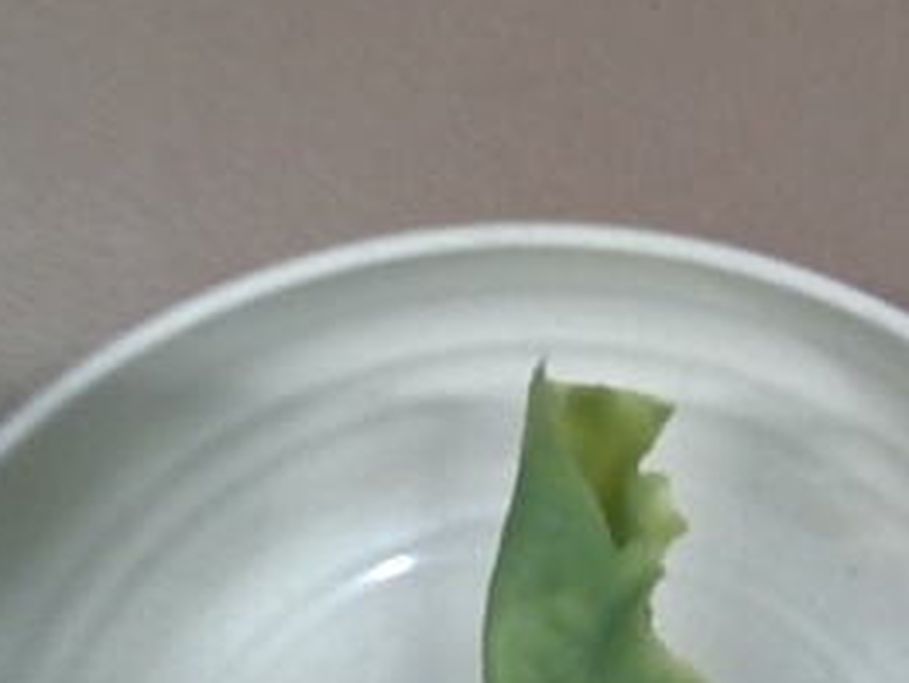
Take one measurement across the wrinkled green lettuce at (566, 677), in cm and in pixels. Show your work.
Real span ≈ 2.3 cm
Edge pixels: (484, 677), (700, 679)
Span in the image = √((700 - 484)² + (679 - 677)²) = 216 px
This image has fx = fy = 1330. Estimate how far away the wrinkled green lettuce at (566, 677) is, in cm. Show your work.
Distance = focal length × real span / span in the image = 1330 × 2.3 / 216 = 14.2 cm
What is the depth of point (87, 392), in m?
0.163
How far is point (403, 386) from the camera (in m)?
0.176
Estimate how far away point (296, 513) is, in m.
0.181
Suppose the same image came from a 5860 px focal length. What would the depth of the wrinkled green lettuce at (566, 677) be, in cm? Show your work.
Distance = focal length × real span / span in the image = 5860 × 2.3 / 216 = 62.4 cm
